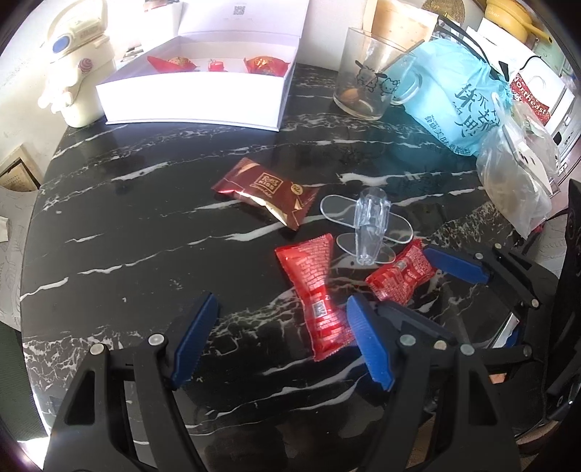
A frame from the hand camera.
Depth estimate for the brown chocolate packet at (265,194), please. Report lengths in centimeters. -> Roughly 15.1 centimeters.
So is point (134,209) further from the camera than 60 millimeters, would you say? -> yes
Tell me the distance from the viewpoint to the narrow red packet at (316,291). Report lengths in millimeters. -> It's 122 millimeters away.
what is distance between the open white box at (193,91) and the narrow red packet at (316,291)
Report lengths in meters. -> Estimated: 0.201 meters.
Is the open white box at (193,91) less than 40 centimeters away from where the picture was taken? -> yes
